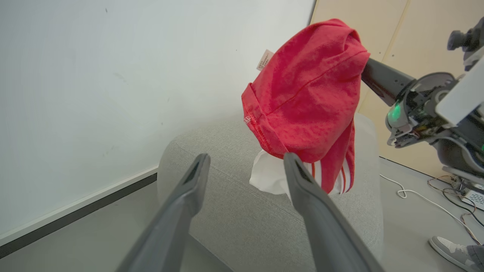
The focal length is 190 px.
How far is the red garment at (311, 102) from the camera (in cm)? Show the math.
True span ≈ 12.2 cm
Edge pixels: (242, 94), (356, 108)
Apparent span = sqrt((356 - 242)^2 + (108 - 94)^2) = 115 px
Distance from the camera = focal length * true span / apparent span = 190 * 12.2 / 115 = 20.2 cm
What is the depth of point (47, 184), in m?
0.477
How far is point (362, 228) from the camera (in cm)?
34.0
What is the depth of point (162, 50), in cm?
60.1
